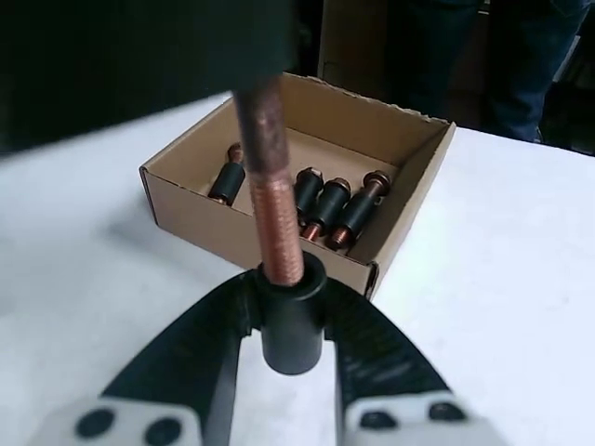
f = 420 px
Which sits in front relative to the camera, the surface at <55, 198> or the sleeve at <292, 335>?

The sleeve at <292, 335>

the depth at the surface at <581, 53>?

140.9 cm

Give me the difference in range between the surface at <522, 97> and the surface at <236, 249>, the first being farther.

55.7 cm

From the camera, how far is the surface at <206, 288>?

25.5 cm

